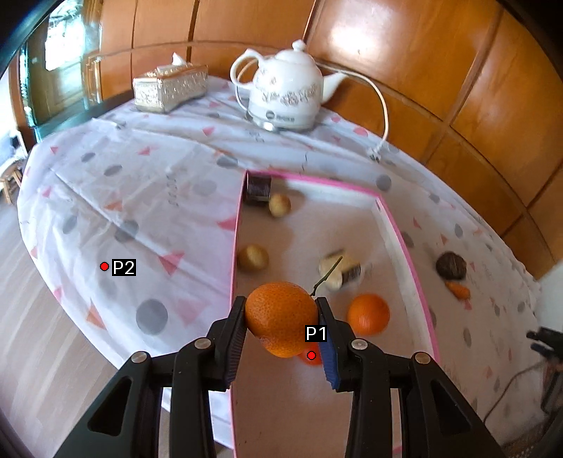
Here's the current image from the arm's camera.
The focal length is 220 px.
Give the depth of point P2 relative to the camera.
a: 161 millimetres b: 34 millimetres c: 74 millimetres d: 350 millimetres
a
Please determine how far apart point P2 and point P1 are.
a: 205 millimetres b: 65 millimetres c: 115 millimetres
a
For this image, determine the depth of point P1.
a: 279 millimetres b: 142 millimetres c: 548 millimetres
b
